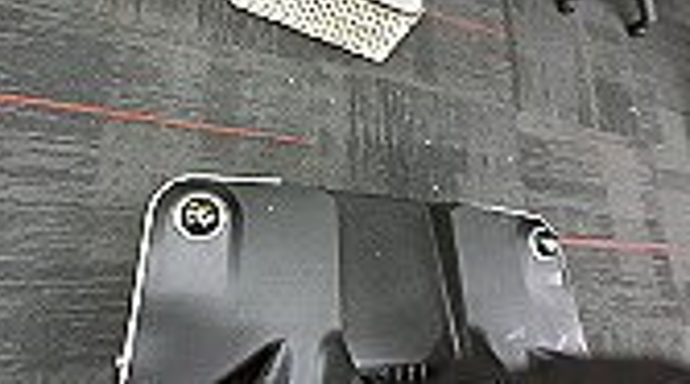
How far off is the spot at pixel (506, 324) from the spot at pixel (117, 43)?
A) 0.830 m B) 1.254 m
A)
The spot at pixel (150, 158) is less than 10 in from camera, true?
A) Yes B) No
B)
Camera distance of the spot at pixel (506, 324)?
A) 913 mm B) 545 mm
B)
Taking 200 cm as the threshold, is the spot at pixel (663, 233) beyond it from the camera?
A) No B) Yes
A)
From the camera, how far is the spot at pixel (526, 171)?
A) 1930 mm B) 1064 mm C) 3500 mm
B)
